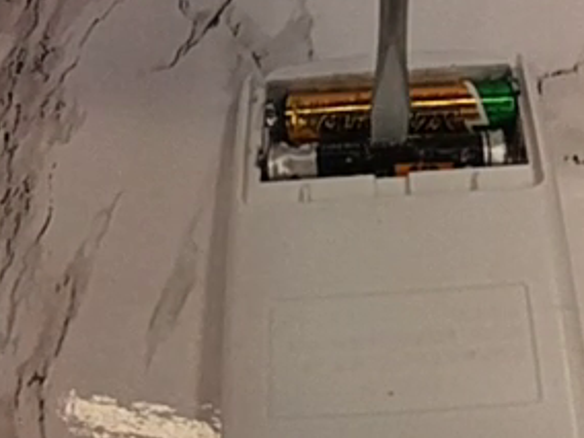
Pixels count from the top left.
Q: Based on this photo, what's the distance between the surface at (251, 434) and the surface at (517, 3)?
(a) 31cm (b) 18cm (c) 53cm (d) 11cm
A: d
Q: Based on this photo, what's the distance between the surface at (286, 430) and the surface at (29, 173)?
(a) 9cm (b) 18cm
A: a
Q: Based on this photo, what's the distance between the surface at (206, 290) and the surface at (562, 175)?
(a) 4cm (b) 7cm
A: b
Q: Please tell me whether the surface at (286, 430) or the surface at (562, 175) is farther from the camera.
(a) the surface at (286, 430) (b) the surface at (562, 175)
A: b
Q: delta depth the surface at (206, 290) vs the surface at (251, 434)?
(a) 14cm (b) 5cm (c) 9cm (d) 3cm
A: d
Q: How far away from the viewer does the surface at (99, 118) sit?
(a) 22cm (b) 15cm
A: b
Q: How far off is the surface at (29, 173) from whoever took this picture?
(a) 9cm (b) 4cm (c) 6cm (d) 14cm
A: d
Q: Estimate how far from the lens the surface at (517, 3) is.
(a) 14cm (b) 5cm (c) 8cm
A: a
